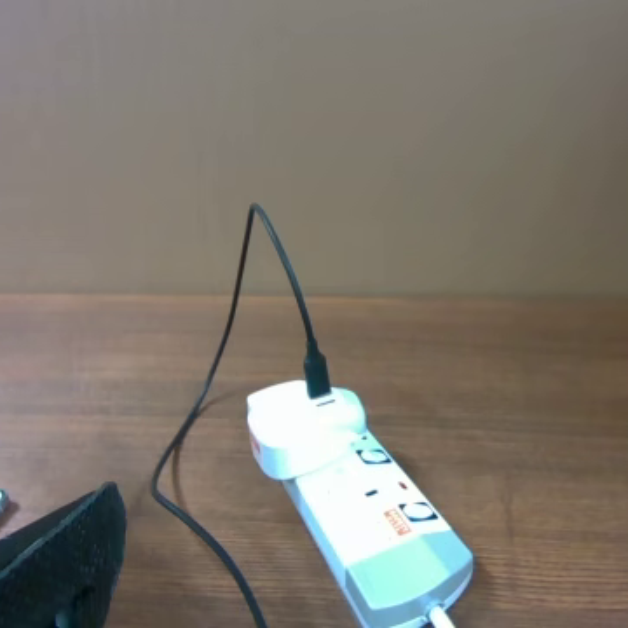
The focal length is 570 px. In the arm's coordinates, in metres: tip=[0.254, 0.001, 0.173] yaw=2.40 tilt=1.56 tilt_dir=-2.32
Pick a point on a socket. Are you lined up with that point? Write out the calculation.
Socket: pixel (386, 524)
Where the gripper would land if it went straight down: below the image
Gap right in the image: about -0.005 m
Gap up in the image: about 0.157 m
Image right, in the arm's axes = (cos(yaw), sin(yaw)) = (cos(2.40), sin(2.40)) = (-0.737, 0.675)
Image up, in the arm's axes = (-sin(yaw), cos(yaw)) = (-0.675, -0.737)
Move = gap right * image right + gap up * image up = -0.005 * (-0.737, 0.675) + 0.157 * (-0.675, -0.737) = (-0.102, -0.119) m
Target = tip + move = (0.254, 0.001) + (-0.102, -0.119) = (0.152, -0.118) m
Length of the move = sqrt((-0.102)^2 + (-0.119)^2) = 0.157 m
Lined up (within 0.02 m)? 0.157 >= 0.02, so no
